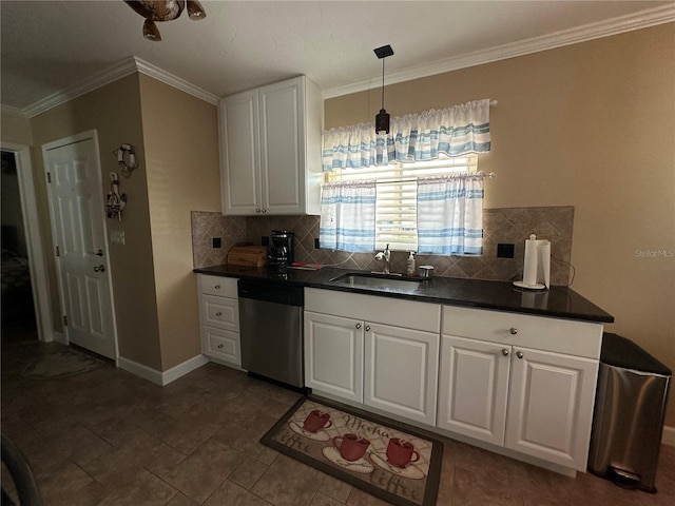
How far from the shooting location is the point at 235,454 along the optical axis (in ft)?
5.14

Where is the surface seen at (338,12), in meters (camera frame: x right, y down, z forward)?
(0.00, -1.30, 1.49)

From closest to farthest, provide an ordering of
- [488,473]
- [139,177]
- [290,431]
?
[488,473]
[290,431]
[139,177]

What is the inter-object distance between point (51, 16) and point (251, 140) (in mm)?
1244

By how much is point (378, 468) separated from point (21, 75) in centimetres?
366

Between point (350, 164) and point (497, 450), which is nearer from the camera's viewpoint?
point (497, 450)

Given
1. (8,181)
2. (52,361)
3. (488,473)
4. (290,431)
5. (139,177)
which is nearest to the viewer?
(488,473)

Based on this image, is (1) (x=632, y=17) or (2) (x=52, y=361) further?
(2) (x=52, y=361)

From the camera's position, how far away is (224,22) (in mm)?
1566

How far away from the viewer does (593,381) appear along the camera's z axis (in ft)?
4.28

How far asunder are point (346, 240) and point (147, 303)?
1.67 m

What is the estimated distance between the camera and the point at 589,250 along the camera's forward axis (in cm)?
171

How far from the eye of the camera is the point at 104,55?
1.87 m

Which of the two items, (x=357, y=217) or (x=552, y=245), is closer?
(x=552, y=245)

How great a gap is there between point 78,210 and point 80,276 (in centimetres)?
63

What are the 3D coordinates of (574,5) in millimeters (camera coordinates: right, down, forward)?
(1247, -1303, 1453)

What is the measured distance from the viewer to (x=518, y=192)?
73.2 inches

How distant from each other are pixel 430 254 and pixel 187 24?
213 cm

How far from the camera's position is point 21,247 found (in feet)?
14.0

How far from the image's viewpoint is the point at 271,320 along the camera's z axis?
209 cm

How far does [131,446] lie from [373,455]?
1.42m

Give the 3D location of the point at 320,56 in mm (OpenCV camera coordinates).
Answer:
(-119, -1349, 1892)

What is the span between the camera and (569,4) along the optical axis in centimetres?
144
